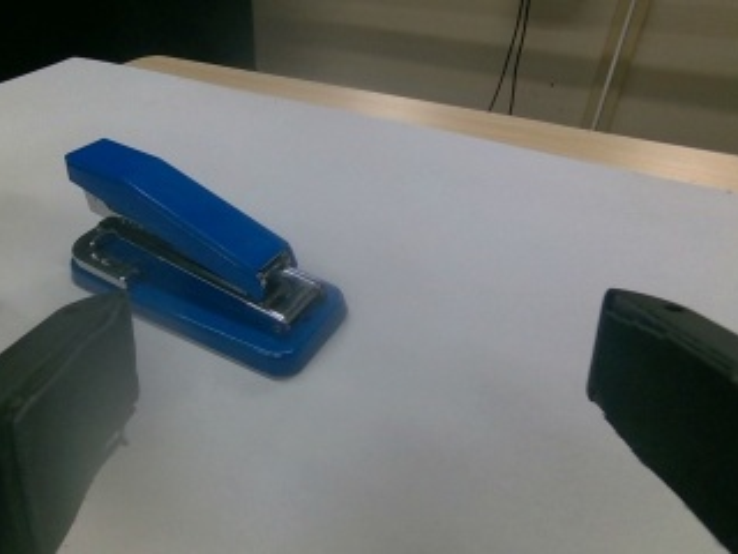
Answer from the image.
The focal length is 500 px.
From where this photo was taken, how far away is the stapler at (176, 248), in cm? 21.5 centimeters
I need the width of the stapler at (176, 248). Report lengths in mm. 57 millimeters
